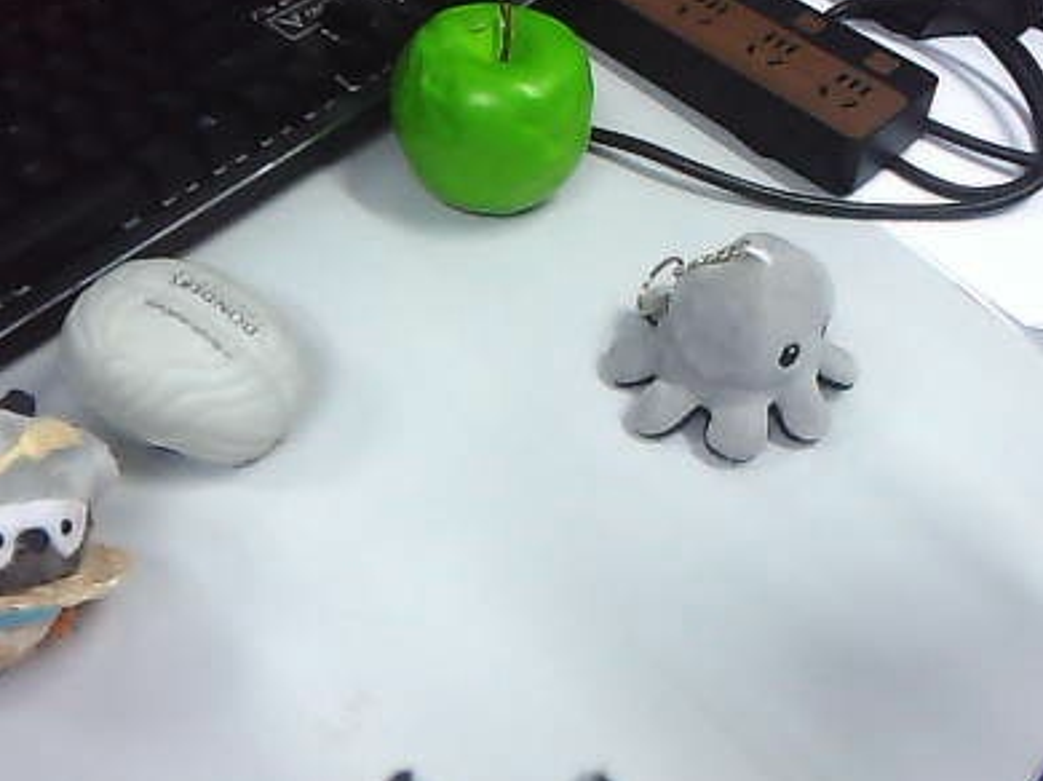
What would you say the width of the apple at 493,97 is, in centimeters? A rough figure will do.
8 cm.
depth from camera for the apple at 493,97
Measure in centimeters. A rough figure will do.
45 cm.
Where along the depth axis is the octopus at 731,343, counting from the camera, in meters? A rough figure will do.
0.41 m.
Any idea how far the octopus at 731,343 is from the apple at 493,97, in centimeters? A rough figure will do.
13 cm.
